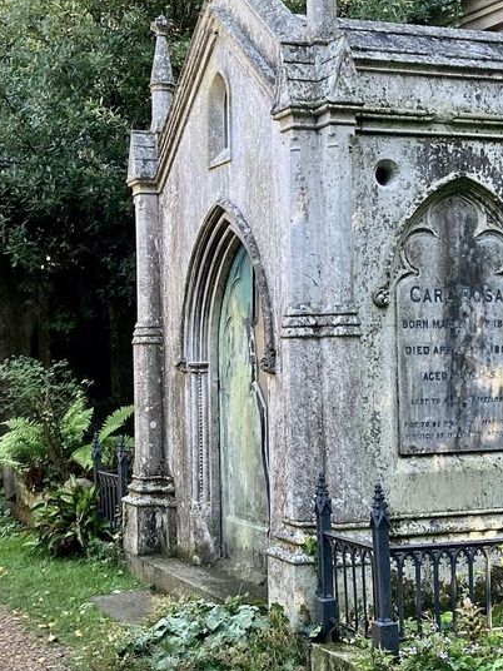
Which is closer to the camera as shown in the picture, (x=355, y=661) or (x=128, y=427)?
(x=355, y=661)

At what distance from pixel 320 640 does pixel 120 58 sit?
368 inches

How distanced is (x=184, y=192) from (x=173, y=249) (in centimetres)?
65

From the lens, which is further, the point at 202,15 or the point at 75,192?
the point at 75,192

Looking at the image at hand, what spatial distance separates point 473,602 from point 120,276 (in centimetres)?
1031

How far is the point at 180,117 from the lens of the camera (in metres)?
10.2

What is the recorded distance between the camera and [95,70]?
14116mm

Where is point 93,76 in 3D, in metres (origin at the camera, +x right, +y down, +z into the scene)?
(-2.11, -3.45, 14.36)

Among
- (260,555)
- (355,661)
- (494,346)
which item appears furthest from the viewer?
(260,555)

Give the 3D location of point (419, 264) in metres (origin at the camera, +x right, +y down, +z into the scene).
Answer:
(1.21, -0.51, 7.59)

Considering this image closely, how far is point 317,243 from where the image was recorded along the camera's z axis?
288 inches

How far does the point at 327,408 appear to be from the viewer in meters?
7.22

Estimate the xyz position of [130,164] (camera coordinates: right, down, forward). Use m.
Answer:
(-1.25, -1.77, 11.13)

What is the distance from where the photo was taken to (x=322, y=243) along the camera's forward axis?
732 cm

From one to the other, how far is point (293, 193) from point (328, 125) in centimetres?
51

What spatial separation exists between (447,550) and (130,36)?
386 inches

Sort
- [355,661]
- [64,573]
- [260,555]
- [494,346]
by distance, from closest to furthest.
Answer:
1. [355,661]
2. [494,346]
3. [260,555]
4. [64,573]

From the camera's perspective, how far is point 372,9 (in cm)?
1397

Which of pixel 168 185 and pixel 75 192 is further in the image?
pixel 75 192

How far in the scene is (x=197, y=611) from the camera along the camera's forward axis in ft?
26.1

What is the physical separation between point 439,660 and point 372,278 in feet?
8.81

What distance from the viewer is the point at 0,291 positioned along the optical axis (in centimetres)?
1786

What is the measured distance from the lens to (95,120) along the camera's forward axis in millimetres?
14009
